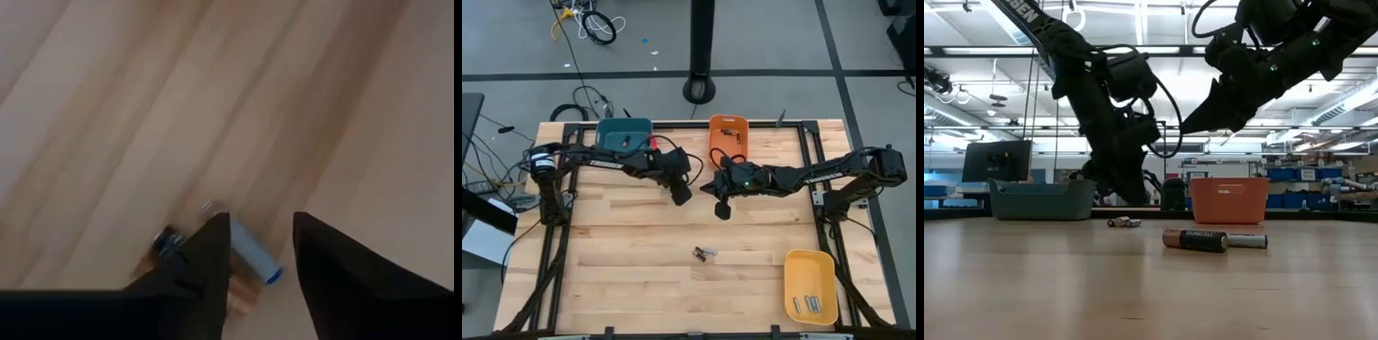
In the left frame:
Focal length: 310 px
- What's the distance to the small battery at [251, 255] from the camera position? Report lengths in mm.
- Estimated at 130mm.
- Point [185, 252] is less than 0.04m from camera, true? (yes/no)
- no
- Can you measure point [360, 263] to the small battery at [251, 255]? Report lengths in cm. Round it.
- Around 7cm, point to point.
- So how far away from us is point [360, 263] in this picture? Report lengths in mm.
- Estimated at 67mm.
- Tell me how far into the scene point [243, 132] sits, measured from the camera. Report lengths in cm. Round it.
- I'd say 14cm.
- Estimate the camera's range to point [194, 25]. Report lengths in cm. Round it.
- Close to 15cm.
